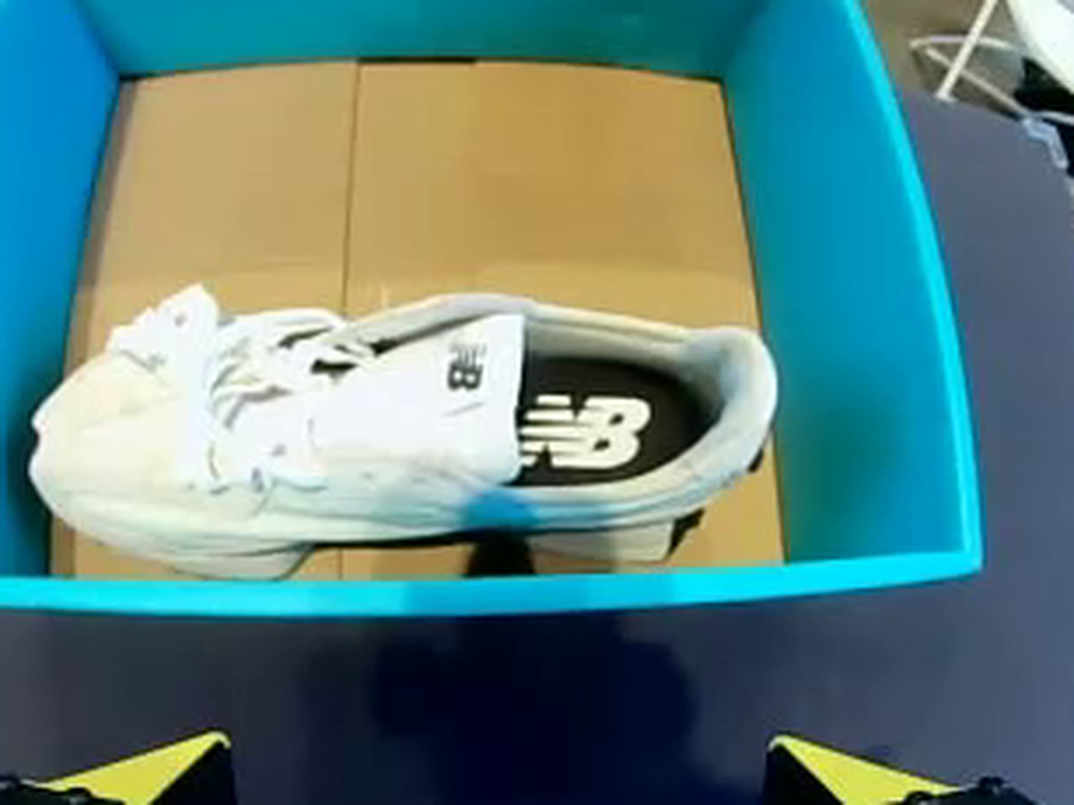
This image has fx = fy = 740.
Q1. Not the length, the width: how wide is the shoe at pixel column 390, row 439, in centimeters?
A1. Close to 7.8 centimeters.

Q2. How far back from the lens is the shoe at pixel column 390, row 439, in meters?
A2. About 0.217 meters.

